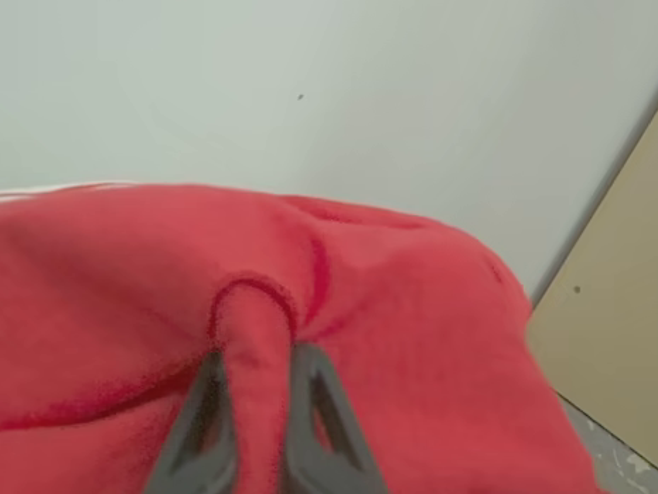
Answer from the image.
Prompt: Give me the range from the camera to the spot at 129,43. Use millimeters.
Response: 564 mm

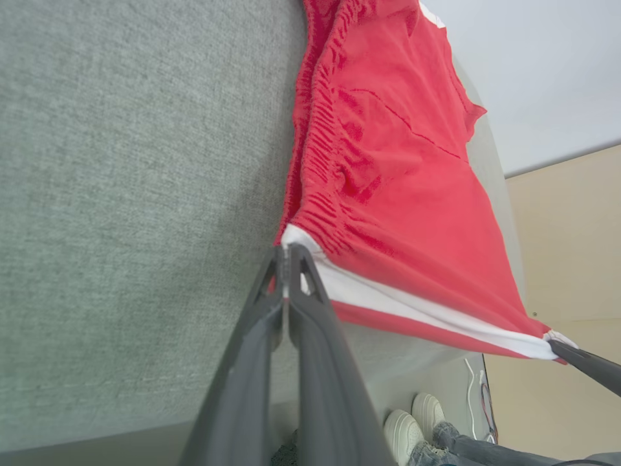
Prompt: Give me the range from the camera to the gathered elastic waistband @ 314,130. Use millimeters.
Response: 167 mm

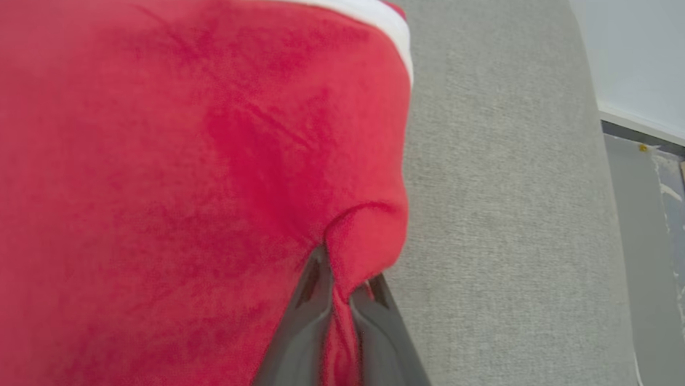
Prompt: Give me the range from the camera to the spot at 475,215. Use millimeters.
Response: 184 mm

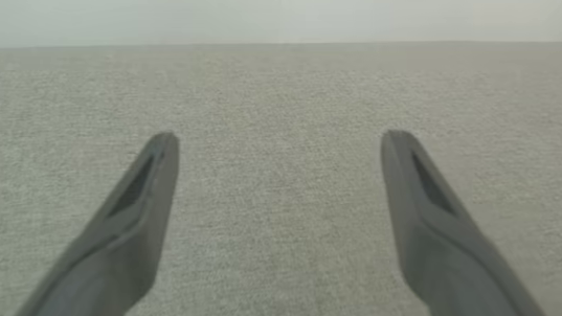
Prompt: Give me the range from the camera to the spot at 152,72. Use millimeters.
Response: 319 mm

